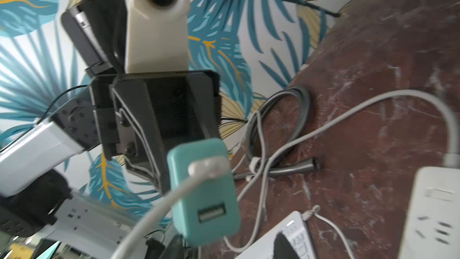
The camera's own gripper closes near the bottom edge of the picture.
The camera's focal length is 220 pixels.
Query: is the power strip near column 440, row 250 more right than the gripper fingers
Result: Yep
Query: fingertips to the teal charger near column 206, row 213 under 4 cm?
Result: Yep
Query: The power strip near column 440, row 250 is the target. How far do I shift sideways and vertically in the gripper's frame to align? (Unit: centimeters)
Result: 17.2 cm right, 7.7 cm down
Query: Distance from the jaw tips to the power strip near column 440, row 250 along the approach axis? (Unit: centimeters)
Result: 5.1 cm
